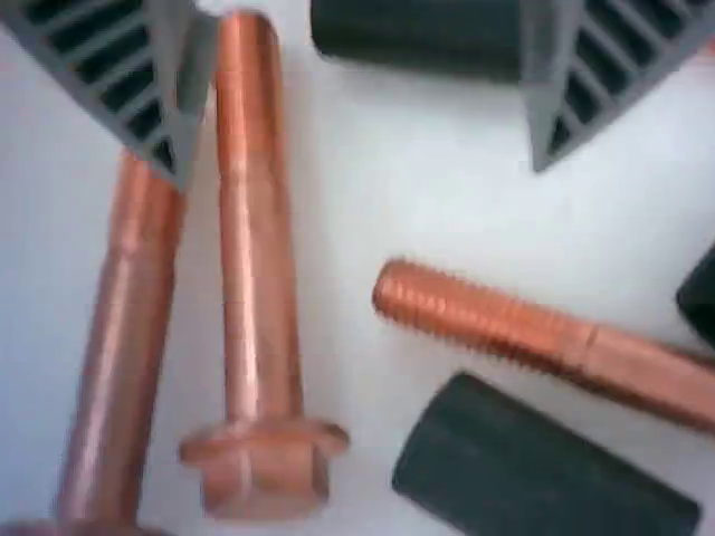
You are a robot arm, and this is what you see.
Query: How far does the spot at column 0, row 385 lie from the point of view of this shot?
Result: Maybe 7.5 inches.
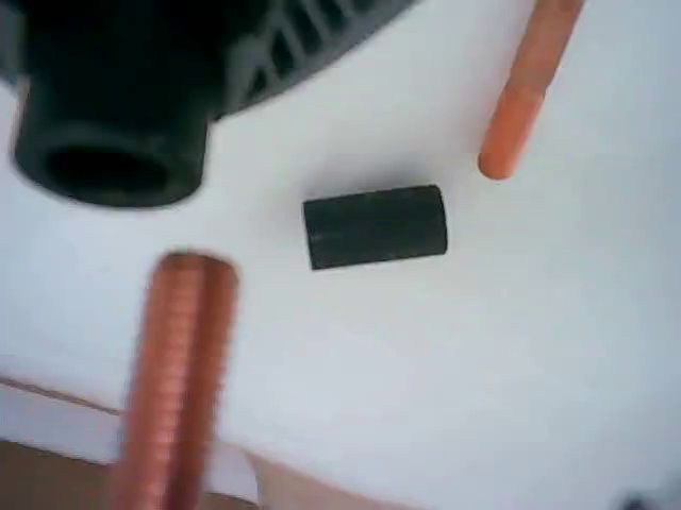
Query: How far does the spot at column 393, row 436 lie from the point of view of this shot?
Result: Maybe 7.6 inches.
